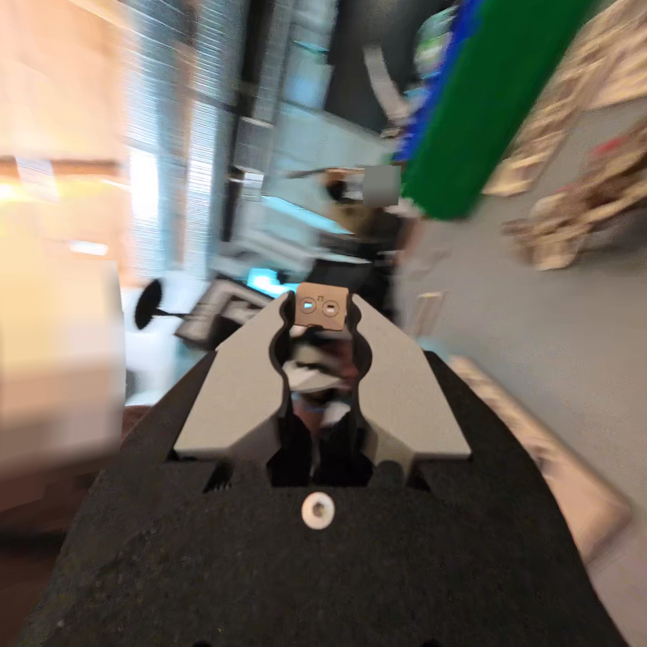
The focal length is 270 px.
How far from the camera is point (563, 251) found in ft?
0.472

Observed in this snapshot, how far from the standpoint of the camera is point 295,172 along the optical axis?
15.937 feet

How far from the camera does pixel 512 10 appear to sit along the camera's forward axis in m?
0.293

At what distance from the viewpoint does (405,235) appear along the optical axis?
81.6 cm

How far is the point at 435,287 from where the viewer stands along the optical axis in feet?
1.330

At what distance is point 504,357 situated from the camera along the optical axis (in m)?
0.197

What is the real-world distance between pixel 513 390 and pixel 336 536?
17.7 centimetres

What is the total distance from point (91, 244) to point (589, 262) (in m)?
3.811

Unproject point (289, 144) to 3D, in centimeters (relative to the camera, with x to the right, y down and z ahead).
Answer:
(-59.5, -311.6, 472.2)

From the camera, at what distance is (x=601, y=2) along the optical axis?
272 millimetres

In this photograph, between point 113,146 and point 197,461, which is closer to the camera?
point 197,461

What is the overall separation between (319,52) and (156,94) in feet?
9.823

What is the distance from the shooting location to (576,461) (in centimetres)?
12.1

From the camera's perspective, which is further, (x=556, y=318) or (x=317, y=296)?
(x=556, y=318)

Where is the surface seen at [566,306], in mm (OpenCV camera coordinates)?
(145, -10, 162)

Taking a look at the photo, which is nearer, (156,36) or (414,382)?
(414,382)

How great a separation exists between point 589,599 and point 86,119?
369.6 cm
